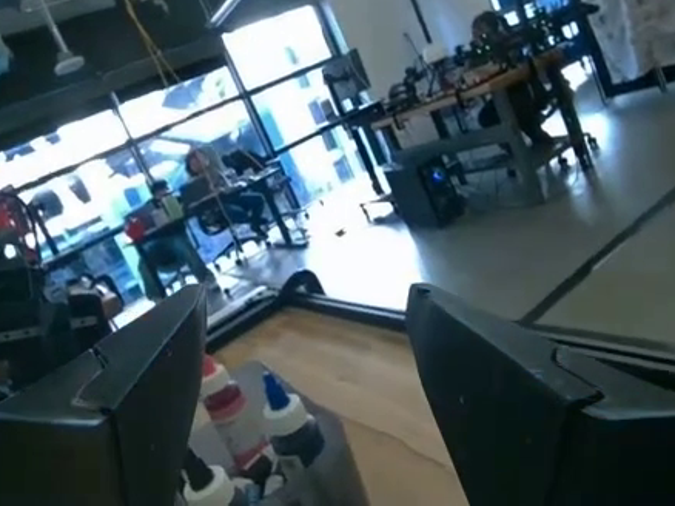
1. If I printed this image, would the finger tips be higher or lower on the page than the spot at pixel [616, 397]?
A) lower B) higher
B
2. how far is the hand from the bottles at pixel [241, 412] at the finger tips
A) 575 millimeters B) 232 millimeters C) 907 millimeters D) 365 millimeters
D
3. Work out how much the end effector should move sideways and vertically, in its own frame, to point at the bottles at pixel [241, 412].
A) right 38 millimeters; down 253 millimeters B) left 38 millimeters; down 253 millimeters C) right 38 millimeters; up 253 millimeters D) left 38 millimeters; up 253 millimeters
B
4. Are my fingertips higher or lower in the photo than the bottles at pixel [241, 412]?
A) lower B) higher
B
